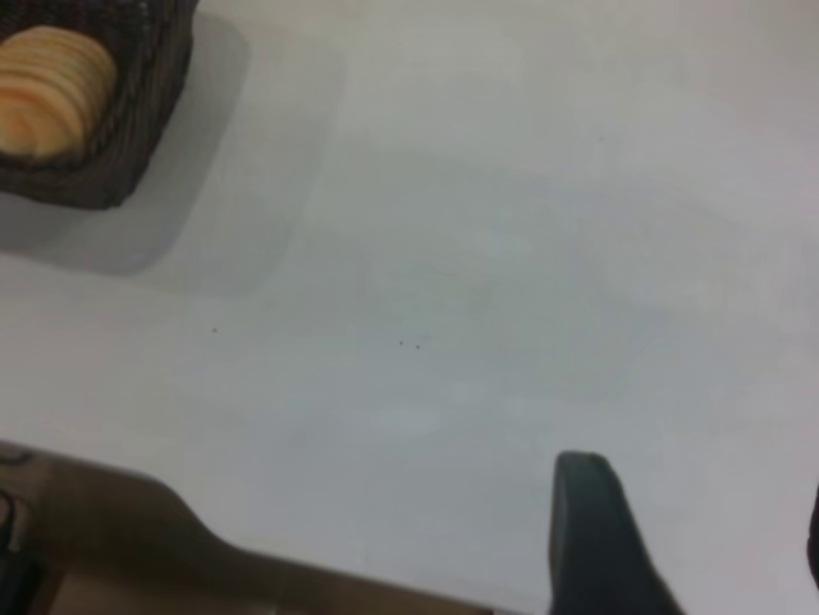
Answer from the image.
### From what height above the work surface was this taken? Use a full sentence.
The camera is 0.415 meters above the work surface.

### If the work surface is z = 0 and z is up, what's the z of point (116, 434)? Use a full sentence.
Point (116, 434) is 0.000 meters above the work surface.

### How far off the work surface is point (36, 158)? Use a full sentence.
Measured up from the work surface, point (36, 158) is at 0.098 meters.

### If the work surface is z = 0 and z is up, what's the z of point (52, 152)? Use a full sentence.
Point (52, 152) is 0.097 meters above the work surface.

